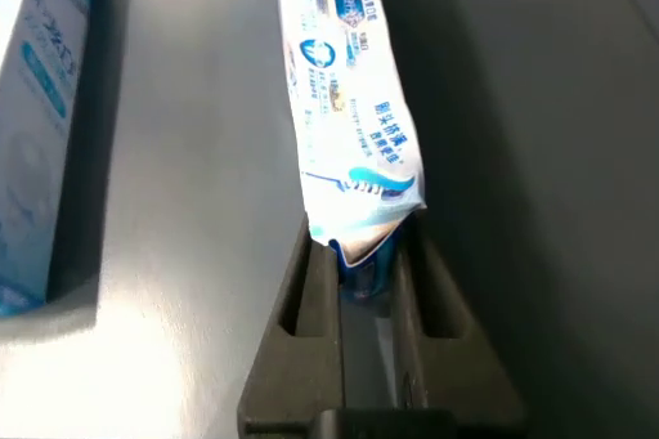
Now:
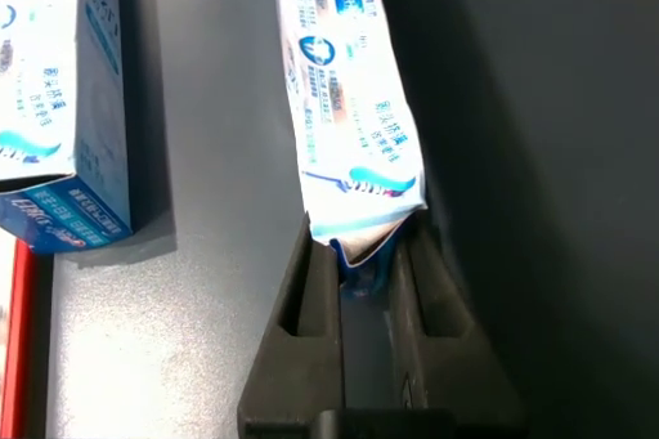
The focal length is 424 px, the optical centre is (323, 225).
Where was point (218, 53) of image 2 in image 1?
[182, 101]
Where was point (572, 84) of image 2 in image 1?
[567, 171]
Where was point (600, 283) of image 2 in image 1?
[583, 417]
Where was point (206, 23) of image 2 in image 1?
[175, 67]
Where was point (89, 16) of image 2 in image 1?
[26, 56]
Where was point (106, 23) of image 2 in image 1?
[55, 62]
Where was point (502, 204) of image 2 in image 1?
[477, 305]
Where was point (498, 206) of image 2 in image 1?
[472, 308]
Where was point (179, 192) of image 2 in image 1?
[109, 258]
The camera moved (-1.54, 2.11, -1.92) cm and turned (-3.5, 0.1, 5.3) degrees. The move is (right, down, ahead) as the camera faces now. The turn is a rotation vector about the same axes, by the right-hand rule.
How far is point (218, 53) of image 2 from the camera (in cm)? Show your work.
In image 1: (182, 101)
Lens distortion: small
With the camera's turn undone = (182, 101) rotated by (3.5, -0.1, -5.3) degrees = (166, 86)
Shift in x = 166 - 218 = -52 px
Pixels from centre = 166 - 323 = -157 px
Depth = (focal length * move right - pixels from centre * move ahead) / shift = (424 * (-1.54) - (-157) * (-1.92)) / (-52) = (-652.96 - 301.44) / (-52) = -954.4 / (-52) = 18.4 cm
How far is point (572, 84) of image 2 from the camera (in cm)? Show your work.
In image 1: (567, 171)
Lens distortion: small
With the camera's turn undone = (567, 171) rotated by (3.5, -0.1, -5.3) degrees = (561, 122)
Shift in y = 122 - 84 = 38 px
Pixels from centre = 122 - 225 = -103 px
Depth = (focal length * move down - pixels from centre * move ahead) / shift = (424 * 2.11 - (-103) * (-1.92)) / 38 = (894.64 - 197.76) / 38 = 696.88 / 38 = 18.3 cm
